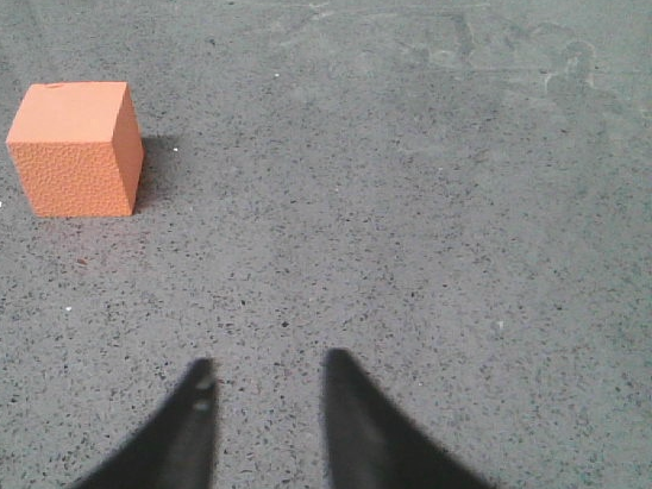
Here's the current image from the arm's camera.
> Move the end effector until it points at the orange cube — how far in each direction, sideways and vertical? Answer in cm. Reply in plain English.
Depth aside, aligning with the orange cube needs a move of 11.2 cm left and 0.6 cm up.
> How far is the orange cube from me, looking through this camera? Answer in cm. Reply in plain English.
The image puts the orange cube at a depth of 32.8 cm.
